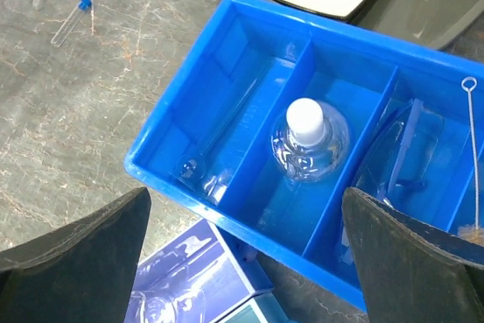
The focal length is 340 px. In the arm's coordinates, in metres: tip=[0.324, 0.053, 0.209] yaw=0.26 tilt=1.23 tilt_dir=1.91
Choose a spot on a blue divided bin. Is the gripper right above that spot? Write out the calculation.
Blue divided bin: pixel (263, 54)
Going straight down, the gripper lands at: (292, 242)
Error right in the image ~ -0.021 m
Error up in the image ~ 0.207 m
Image right, in the arm's axes = (cos(yaw), sin(yaw)) = (cos(0.26), sin(0.26)) = (0.966, 0.257)
Image up, in the arm's axes = (-sin(yaw), cos(yaw)) = (-0.257, 0.966)
Move = error right * image right + error up * image up = -0.021 * (0.966, 0.257) + 0.207 * (-0.257, 0.966) = (-0.073, 0.195) m
Goal = tip + move = (0.324, 0.053) + (-0.073, 0.195) = (0.251, 0.248) m
Distance to move = sqrt((-0.073)**2 + 0.195**2) = 0.208 m
Lined up (within 0.02 m)? 0.208 >= 0.02, so no
